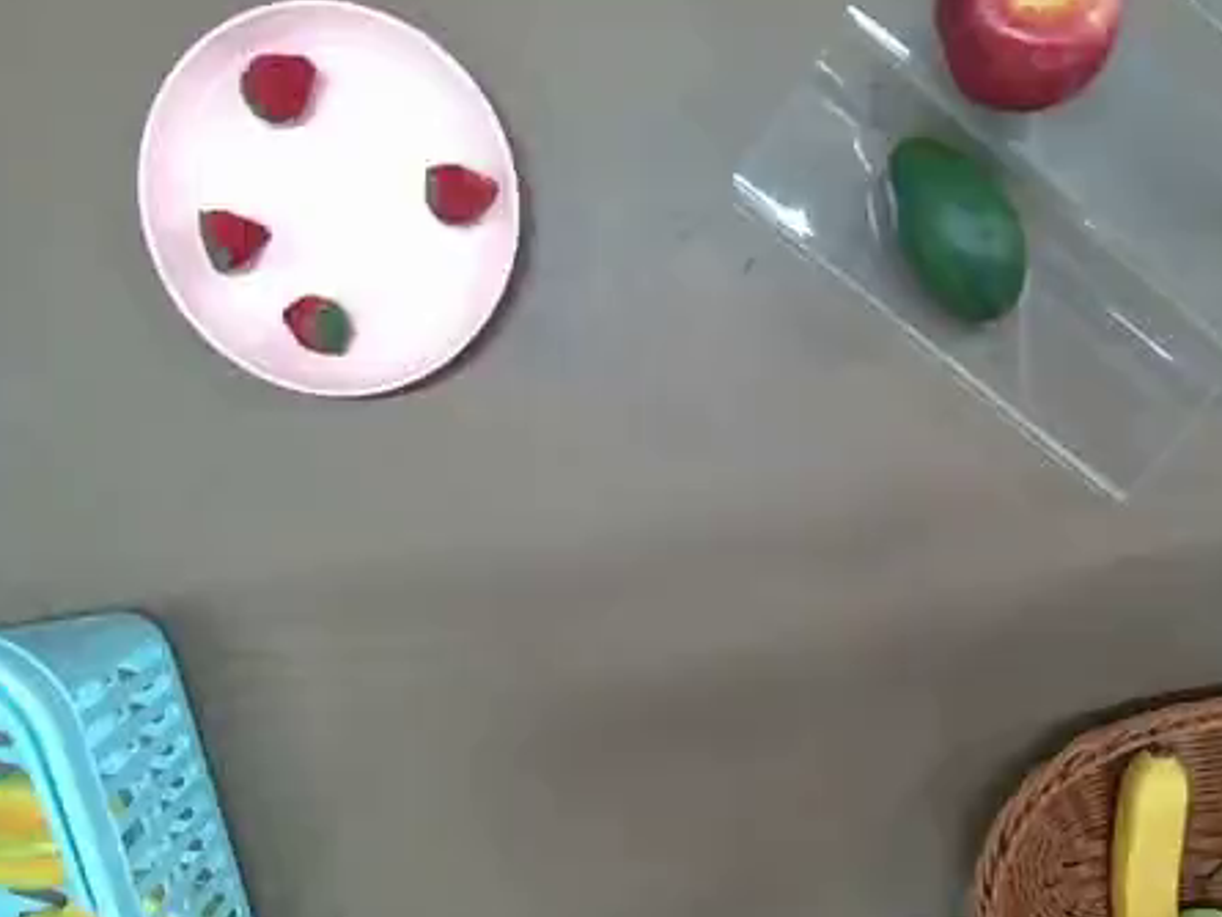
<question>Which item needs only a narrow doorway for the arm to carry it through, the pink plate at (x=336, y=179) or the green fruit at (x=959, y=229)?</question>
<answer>The green fruit.</answer>
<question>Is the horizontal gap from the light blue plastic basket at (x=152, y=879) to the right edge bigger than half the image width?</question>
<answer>Yes.</answer>
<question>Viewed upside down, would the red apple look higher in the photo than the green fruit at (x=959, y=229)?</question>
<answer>No.</answer>
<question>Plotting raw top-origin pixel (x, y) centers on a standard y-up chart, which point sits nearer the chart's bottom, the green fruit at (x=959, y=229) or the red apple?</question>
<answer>The red apple.</answer>
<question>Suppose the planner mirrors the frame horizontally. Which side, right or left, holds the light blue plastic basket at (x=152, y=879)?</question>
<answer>Right.</answer>
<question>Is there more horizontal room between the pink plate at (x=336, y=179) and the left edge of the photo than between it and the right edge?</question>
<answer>No.</answer>
